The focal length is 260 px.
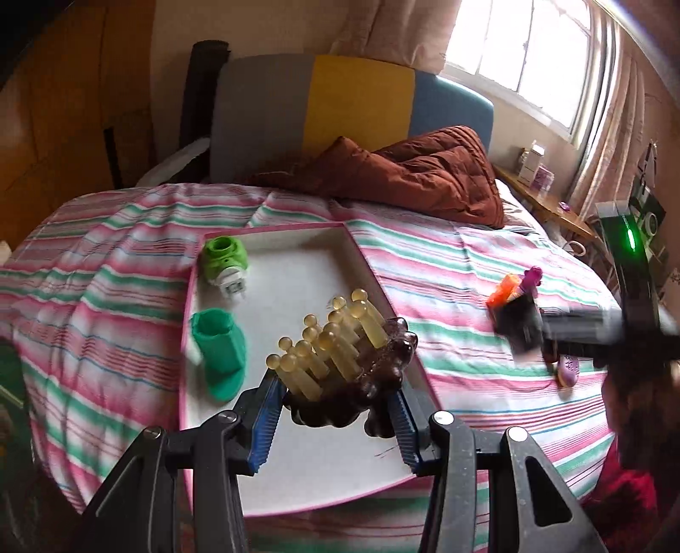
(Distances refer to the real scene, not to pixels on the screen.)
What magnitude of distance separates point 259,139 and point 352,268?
0.81 m

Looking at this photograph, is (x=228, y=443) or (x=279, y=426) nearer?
(x=228, y=443)

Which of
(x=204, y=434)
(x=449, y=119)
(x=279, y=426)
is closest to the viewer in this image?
(x=204, y=434)

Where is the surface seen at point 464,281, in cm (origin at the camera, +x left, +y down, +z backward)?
(-18.9, -2.3, -34.5)

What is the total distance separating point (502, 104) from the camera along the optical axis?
85.1 cm

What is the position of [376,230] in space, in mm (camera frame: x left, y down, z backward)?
(-63, -101, -384)

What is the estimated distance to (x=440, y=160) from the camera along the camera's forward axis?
1.726 ft

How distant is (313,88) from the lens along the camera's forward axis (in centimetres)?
70.9

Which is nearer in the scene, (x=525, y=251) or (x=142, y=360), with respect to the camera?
(x=142, y=360)

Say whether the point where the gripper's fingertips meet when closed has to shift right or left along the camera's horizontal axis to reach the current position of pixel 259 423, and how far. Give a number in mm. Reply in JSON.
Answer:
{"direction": "left", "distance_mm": 24}

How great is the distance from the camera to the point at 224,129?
0.79m

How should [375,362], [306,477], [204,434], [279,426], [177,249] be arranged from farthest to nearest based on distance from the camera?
[177,249] > [279,426] > [306,477] > [375,362] > [204,434]

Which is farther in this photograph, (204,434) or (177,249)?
(177,249)

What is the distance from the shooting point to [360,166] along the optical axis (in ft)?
1.27

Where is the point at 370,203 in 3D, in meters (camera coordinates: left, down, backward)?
(-0.066, -0.170, -0.451)

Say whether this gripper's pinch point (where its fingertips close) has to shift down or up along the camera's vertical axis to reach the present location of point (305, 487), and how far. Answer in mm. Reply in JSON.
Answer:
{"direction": "down", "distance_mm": 101}

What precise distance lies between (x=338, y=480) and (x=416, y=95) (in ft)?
3.52

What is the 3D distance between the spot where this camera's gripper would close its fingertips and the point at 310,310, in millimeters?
137

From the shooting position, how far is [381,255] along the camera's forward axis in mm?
345

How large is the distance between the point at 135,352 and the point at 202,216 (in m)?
0.25

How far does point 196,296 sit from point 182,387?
0.11m

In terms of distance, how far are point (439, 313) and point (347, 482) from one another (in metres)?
0.21

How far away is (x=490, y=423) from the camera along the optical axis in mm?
197

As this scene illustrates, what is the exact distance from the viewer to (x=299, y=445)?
172mm

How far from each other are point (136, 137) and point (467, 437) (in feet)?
4.91

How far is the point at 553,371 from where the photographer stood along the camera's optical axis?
0.25 metres

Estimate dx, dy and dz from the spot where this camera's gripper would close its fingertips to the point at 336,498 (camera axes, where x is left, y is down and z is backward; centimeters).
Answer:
(-0.2, 10.8, -1.5)
